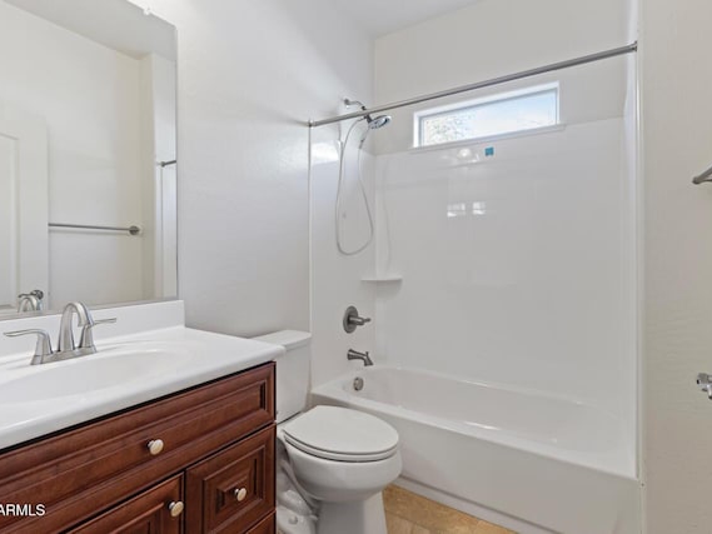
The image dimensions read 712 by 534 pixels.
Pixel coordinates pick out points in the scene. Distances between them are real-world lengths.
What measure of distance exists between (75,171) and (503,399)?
2.30 metres

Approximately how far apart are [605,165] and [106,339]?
2364mm

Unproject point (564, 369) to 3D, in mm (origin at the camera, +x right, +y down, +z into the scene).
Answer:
(1175, 576, 2062)

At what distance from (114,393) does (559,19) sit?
8.75 feet

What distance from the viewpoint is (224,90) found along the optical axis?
1561 millimetres

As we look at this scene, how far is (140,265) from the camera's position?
4.26ft

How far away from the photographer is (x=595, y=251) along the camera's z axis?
198 cm

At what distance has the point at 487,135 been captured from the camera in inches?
90.5

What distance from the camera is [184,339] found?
3.89 feet

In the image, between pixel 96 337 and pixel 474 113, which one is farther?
pixel 474 113

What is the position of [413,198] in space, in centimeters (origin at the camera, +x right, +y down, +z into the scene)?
(40, -48, 253)

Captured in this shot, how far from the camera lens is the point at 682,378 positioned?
1.14 m

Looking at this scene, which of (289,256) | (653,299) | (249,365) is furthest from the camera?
(289,256)

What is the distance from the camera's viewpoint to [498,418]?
2174 millimetres

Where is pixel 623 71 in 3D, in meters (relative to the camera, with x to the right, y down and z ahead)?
(1.38, -1.00, 1.88)

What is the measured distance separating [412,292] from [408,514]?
1317 mm

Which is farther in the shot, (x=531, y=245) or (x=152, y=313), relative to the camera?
(x=531, y=245)

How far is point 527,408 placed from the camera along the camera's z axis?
2.11m

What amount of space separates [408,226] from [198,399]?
1.96 metres

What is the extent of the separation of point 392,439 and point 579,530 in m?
0.80

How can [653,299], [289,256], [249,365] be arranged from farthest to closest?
1. [289,256]
2. [653,299]
3. [249,365]

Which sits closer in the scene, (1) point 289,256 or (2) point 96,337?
(2) point 96,337

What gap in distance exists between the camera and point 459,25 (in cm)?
234
